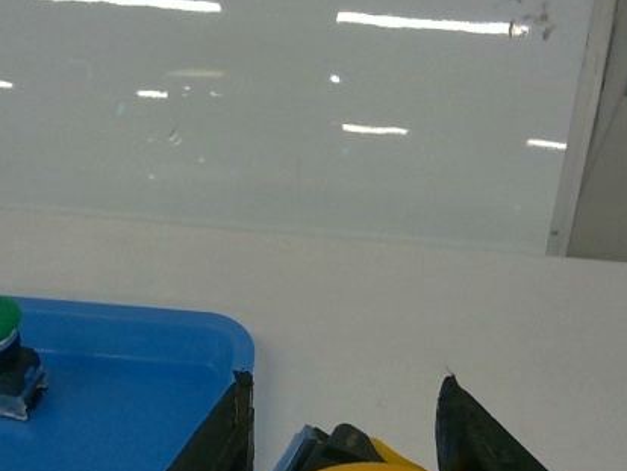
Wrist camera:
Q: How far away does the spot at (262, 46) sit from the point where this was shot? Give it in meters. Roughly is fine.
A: approximately 0.53 meters
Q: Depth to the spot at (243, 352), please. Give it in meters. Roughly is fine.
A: approximately 0.39 meters
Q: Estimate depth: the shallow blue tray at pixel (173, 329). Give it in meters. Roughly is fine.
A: approximately 0.41 meters
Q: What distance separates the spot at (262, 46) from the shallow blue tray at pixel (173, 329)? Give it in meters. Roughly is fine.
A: approximately 0.26 meters
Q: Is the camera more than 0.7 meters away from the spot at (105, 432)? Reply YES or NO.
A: NO
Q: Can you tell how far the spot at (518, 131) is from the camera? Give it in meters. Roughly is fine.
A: approximately 0.56 meters
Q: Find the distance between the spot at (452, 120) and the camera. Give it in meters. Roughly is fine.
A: approximately 0.56 meters
